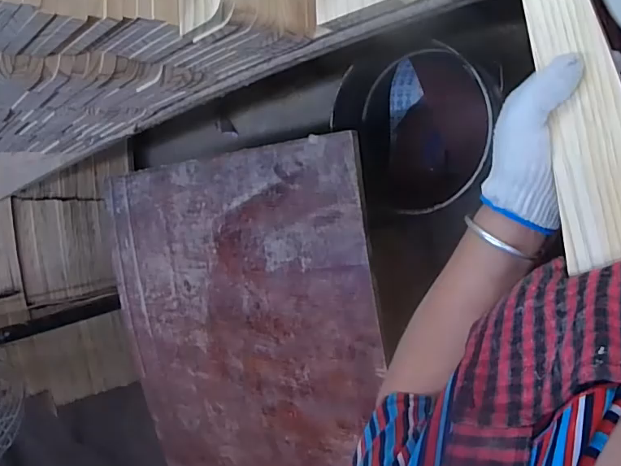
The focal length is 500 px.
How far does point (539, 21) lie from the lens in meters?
0.304

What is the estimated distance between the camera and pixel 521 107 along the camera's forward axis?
0.970 ft

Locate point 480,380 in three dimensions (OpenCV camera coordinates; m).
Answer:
(0.086, 0.082, 0.253)

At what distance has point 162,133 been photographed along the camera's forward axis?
1568mm

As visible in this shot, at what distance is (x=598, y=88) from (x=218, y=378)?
2.735 feet

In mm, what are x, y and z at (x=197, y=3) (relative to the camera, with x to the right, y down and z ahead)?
(-100, -174, 366)

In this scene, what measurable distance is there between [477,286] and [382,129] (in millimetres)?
679

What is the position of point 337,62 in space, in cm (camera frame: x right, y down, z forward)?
(5.4, -40.6, 115.8)

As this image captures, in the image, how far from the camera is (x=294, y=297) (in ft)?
2.535

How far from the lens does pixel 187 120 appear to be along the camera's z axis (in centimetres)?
148.2

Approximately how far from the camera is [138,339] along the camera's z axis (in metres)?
1.072

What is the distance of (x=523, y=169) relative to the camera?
0.996 feet

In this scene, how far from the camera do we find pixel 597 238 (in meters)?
0.278

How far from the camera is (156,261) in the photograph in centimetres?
97.6
